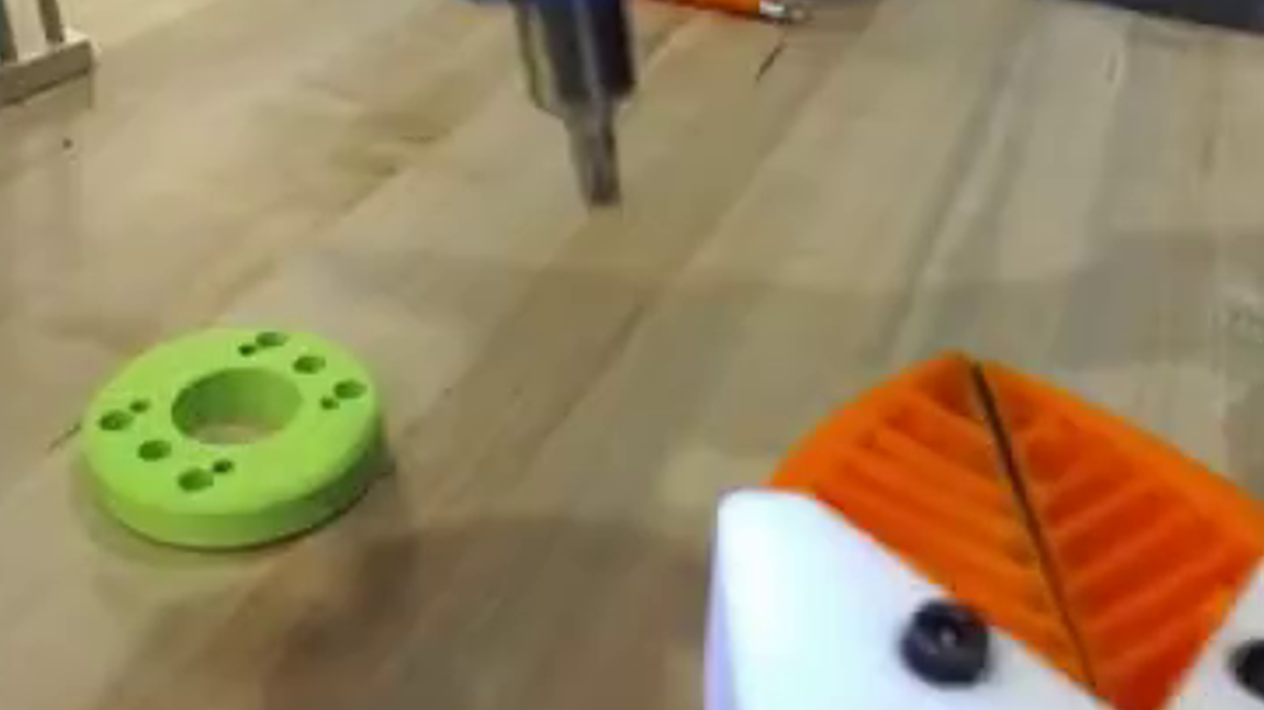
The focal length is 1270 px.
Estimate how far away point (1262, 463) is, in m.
0.45
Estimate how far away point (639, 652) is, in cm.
35.6
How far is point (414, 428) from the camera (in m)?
0.42
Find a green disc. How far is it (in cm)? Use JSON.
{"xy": [236, 421], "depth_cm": 40.8}
